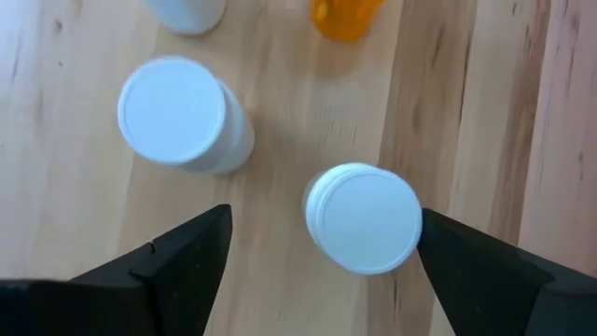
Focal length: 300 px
Query: Tap the white bottle seen at (189, 17) on its side nearest the orange-bodied bottle seen at (342, 18). Does it scoot right or left as the camera sees it?
Result: left
Query: If I tell the robot to shift its gripper leftward in the camera frame, will that help it reach the white bottle seen at (189, 17)?
Result: yes
